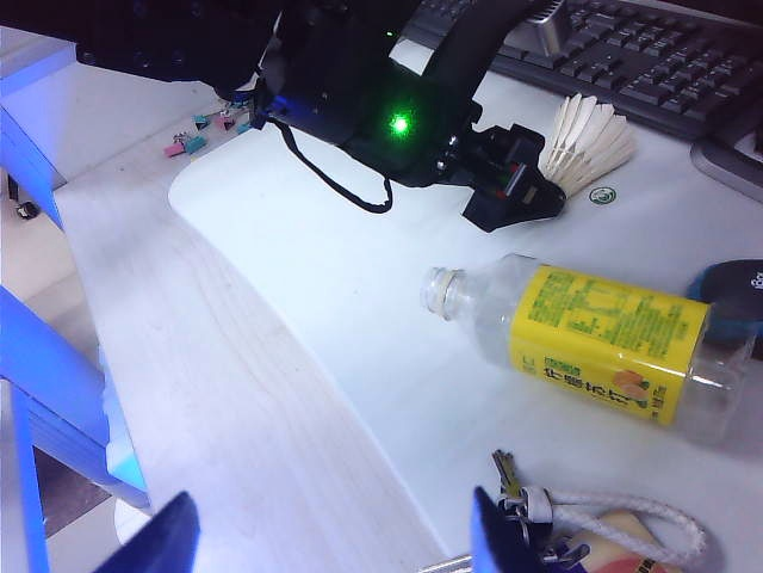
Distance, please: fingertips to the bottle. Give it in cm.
20.4 cm
